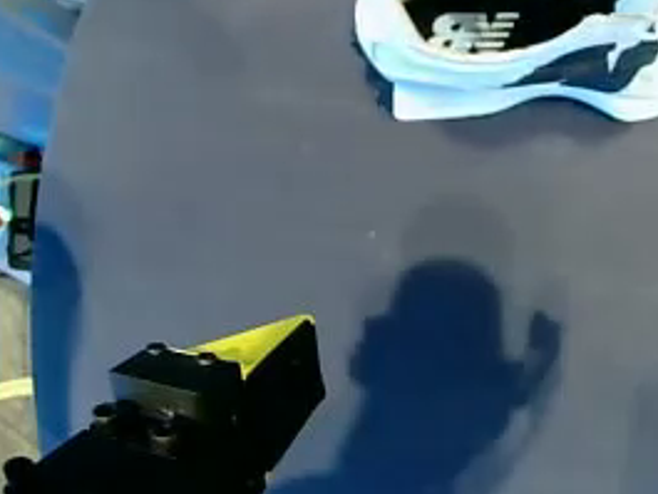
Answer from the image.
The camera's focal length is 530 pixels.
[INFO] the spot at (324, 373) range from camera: 36.0 centimetres.
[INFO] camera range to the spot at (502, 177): 32.6 centimetres.
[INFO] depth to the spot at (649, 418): 30.3 centimetres.
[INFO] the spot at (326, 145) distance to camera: 35.6 centimetres.
